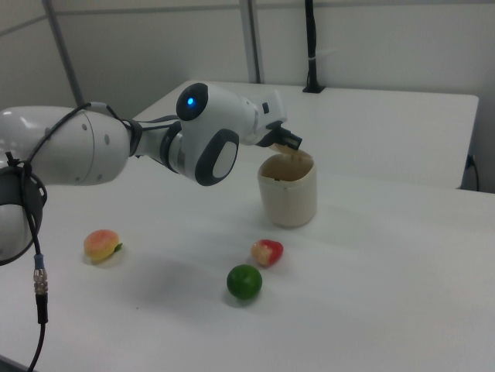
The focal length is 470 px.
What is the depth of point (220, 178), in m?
0.85
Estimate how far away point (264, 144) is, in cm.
95.2
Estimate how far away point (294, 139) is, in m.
0.99
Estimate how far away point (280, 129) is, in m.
0.95
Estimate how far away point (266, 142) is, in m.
0.95
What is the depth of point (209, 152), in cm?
81.4
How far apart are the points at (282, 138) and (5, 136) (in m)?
0.54
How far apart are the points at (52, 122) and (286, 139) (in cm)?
50.0
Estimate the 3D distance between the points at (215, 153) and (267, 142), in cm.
16.7
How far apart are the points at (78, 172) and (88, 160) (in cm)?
2.2
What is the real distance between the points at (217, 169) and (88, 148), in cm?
25.9
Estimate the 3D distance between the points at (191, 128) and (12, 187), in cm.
33.0
